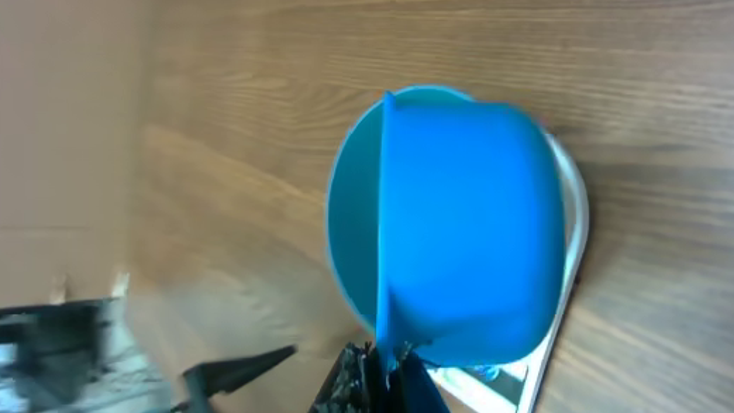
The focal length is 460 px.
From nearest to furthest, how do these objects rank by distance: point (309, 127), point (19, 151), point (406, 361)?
point (406, 361)
point (309, 127)
point (19, 151)

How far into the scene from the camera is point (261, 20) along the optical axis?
2.050 feet

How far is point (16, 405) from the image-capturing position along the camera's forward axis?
9.148 ft

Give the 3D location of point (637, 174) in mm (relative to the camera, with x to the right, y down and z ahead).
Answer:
(176, -21, 286)

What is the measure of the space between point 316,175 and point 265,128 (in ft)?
0.42

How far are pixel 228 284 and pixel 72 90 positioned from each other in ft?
1.58

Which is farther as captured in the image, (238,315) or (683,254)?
(238,315)

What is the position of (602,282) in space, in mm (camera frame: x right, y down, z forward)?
(159, 51, 299)

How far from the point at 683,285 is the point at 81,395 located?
12.773 ft

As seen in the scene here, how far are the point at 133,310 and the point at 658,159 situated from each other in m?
0.95

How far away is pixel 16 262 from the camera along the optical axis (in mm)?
865

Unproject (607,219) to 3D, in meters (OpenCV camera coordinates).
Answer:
(0.162, 0.009, 0.298)

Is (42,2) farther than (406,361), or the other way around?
(42,2)

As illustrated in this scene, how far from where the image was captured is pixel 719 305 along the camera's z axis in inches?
9.95

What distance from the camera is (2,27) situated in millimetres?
739

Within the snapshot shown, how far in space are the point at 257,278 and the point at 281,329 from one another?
0.08 m

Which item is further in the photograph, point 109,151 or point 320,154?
point 109,151

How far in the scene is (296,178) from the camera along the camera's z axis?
0.55 metres

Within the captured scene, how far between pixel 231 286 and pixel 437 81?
42.3 cm

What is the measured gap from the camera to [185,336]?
764 millimetres

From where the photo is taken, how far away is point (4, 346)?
3283 mm

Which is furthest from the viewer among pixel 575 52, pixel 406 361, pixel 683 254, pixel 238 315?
pixel 238 315

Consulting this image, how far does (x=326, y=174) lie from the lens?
0.51 m
